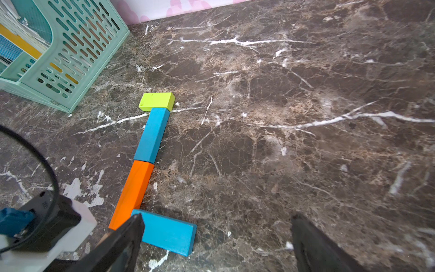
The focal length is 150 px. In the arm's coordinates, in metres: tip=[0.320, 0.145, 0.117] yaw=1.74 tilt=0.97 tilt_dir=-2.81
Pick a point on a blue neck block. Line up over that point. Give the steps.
Blue neck block: pixel (153, 136)
Spot straight below the gripper: (236, 223)
Error right in the picture ≈ -0.125 m
Error up in the picture ≈ 0.116 m
Picture right, in the arm's axes = (cos(yaw), sin(yaw)) = (cos(1.74), sin(1.74)) = (-0.168, 0.986)
Picture up, in the arm's axes = (-sin(yaw), cos(yaw)) = (-0.986, -0.168)
Move = error right × picture right + error up × picture up = -0.125 × (-0.168, 0.986) + 0.116 × (-0.986, -0.168) = (-0.093, -0.143) m
Goal = tip + move = (0.320, 0.145) + (-0.093, -0.143) = (0.227, 0.002) m
Length of the move = √((-0.093)² + (-0.143)²) = 0.171 m
Already lined up (within 0.02 m)? 0.171 ≥ 0.02, so no
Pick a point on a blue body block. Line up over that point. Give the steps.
Blue body block: pixel (168, 232)
Spot straight below the gripper: (236, 223)
Error right in the picture ≈ -0.081 m
Error up in the picture ≈ -0.009 m
Picture right, in the arm's axes = (cos(yaw), sin(yaw)) = (cos(1.74), sin(1.74)) = (-0.168, 0.986)
Picture up, in the arm's axes = (-sin(yaw), cos(yaw)) = (-0.986, -0.168)
Move = error right × picture right + error up × picture up = -0.081 × (-0.168, 0.986) + (-0.009) × (-0.986, -0.168) = (0.022, -0.078) m
Goal = tip + move = (0.320, 0.145) + (0.022, -0.078) = (0.342, 0.067) m
Length of the move = √(0.022² + (-0.078)²) = 0.081 m
Already lined up (within 0.02 m)? 0.081 ≥ 0.02, so no
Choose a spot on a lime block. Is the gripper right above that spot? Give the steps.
Lime block: pixel (156, 101)
Spot straight below the gripper: (236, 223)
Error right in the picture ≈ -0.130 m
Error up in the picture ≈ 0.179 m
Picture right, in the arm's axes = (cos(yaw), sin(yaw)) = (cos(1.74), sin(1.74)) = (-0.168, 0.986)
Picture up, in the arm's axes = (-sin(yaw), cos(yaw)) = (-0.986, -0.168)
Move = error right × picture right + error up × picture up = -0.130 × (-0.168, 0.986) + 0.179 × (-0.986, -0.168) = (-0.155, -0.158) m
Goal = tip + move = (0.320, 0.145) + (-0.155, -0.158) = (0.165, -0.013) m
Length of the move = √((-0.155)² + (-0.158)²) = 0.221 m
Lined up (within 0.02 m)? 0.221 ≥ 0.02, so no
